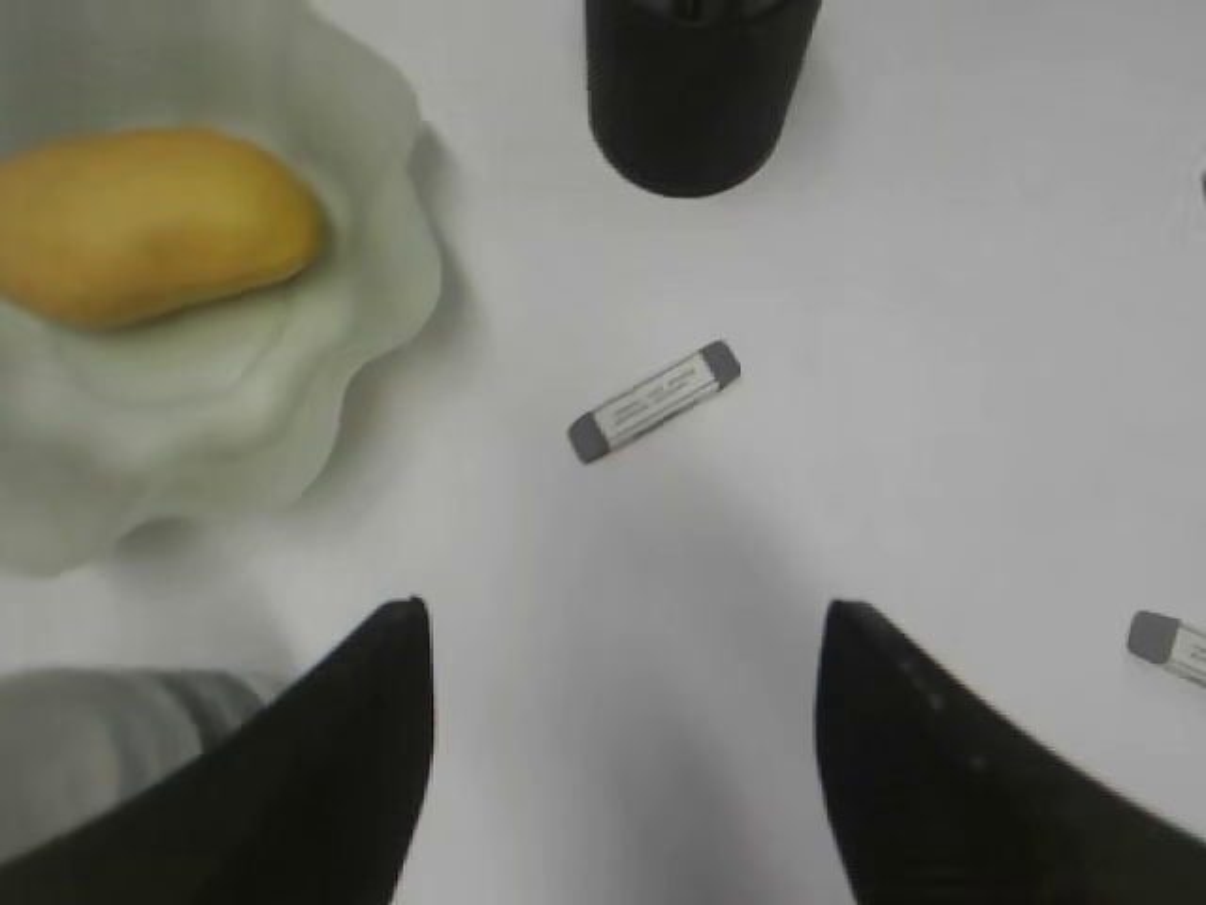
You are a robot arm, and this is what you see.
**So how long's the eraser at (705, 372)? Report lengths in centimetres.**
6.7cm.

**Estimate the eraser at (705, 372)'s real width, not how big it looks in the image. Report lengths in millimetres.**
16mm.

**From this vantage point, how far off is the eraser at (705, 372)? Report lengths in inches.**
13.1in.

